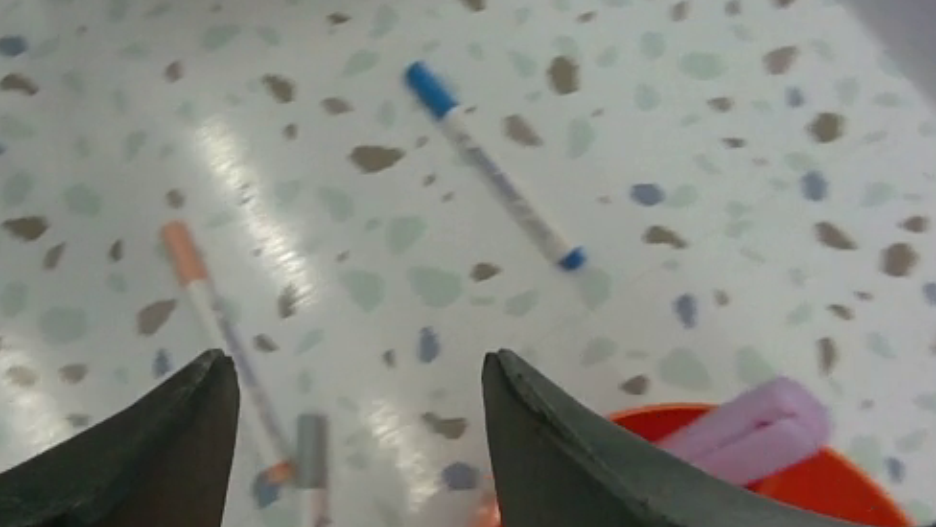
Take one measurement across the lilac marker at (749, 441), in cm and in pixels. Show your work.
Real size ≈ 2.4 cm
Edges: (729, 401), (767, 477)
Size in pixels = √((767 - 729)² + (477 - 401)²) = 85 px
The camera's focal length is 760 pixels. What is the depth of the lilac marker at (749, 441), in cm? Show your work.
Depth = focal length × real size / size in pixels = 760 × 2.4 / 85 = 21.5 cm
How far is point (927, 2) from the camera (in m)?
0.386
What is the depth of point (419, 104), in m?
0.364
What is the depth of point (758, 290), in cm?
34.2
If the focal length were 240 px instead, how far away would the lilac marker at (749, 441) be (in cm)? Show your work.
Depth = focal length × real size / size in pixels = 240 × 2.4 / 85 = 6.8 cm
